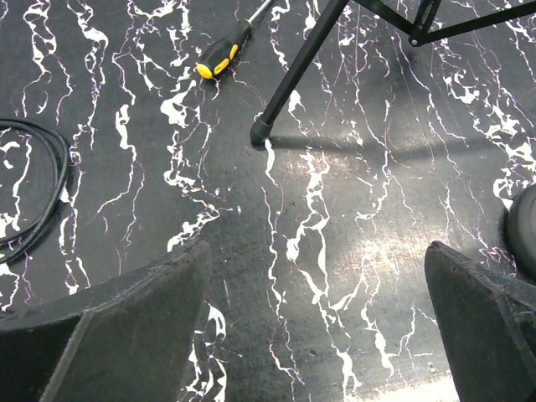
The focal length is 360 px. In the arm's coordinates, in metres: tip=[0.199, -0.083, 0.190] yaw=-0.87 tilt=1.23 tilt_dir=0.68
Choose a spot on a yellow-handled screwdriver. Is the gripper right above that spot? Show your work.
Yellow-handled screwdriver: pixel (217, 58)
Spot straight below the gripper: (308, 295)
Error right in the image ≈ -0.098 m
Error up in the image ≈ 0.237 m
Image right, in the arm's axes = (cos(yaw), sin(yaw)) = (cos(-0.87), sin(-0.87)) = (0.645, -0.764)
Image up, in the arm's axes = (-sin(yaw), cos(yaw)) = (0.764, 0.645)
Move = error right × image right + error up × image up = -0.098 × (0.645, -0.764) + 0.237 × (0.764, 0.645) = (0.118, 0.228) m
Goal = tip + move = (0.199, -0.083) + (0.118, 0.228) = (0.317, 0.145) m
Length of the move = √(0.118² + 0.228²) = 0.257 m
Lined up (within 0.02 m)? 0.257 ≥ 0.02, so no
